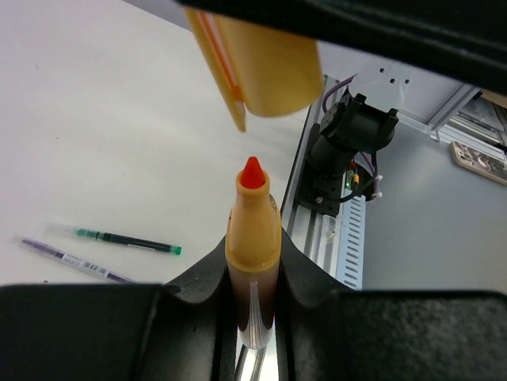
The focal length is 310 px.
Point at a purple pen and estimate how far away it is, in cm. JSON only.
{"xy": [40, 248], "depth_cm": 31.4}
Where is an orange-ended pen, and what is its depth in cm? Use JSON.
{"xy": [254, 226], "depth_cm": 7.1}
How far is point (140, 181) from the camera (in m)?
0.401
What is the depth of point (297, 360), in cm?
6.1
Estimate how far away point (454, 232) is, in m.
0.537
